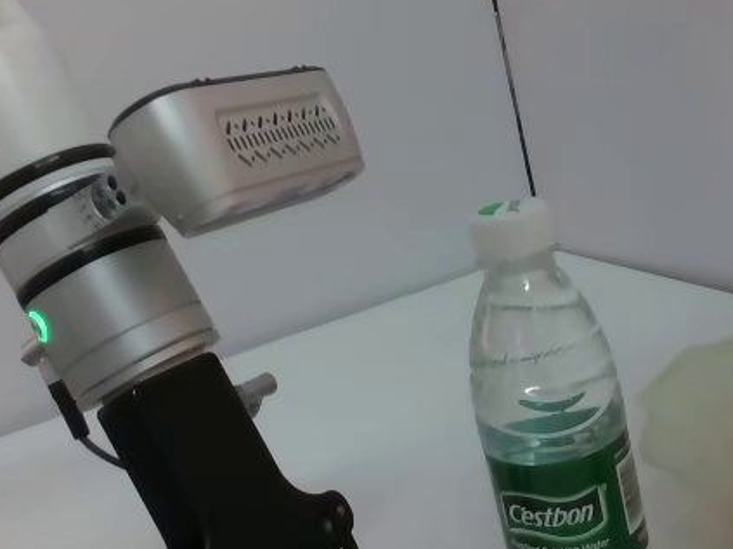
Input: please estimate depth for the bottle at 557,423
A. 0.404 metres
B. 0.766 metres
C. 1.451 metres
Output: A.
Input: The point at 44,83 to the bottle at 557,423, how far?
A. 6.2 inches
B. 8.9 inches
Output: B.
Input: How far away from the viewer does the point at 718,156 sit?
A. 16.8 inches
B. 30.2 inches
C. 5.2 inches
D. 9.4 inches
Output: B.
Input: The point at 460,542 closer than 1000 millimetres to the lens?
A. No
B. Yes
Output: B.
